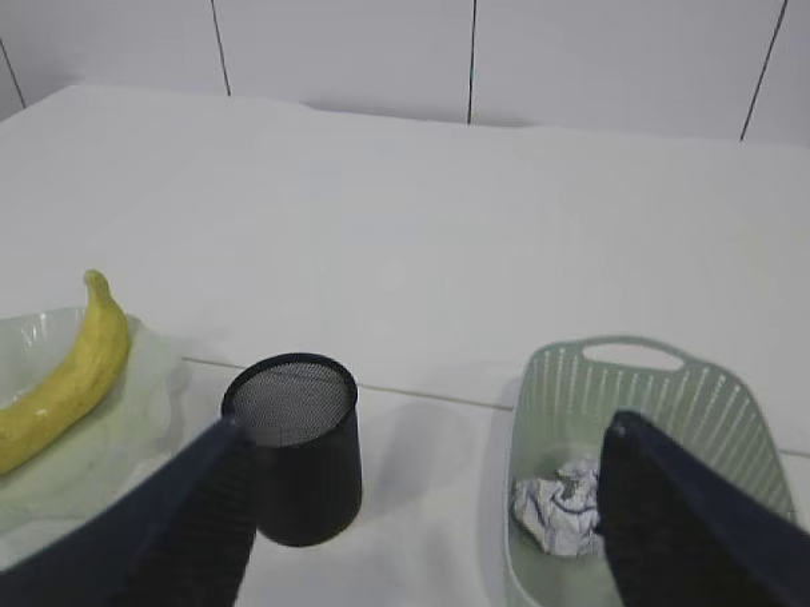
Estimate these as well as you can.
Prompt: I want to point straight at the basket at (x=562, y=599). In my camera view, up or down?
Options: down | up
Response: down

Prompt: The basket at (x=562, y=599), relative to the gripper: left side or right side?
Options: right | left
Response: right

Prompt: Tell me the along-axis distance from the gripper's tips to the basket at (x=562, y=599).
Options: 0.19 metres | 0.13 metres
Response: 0.19 metres

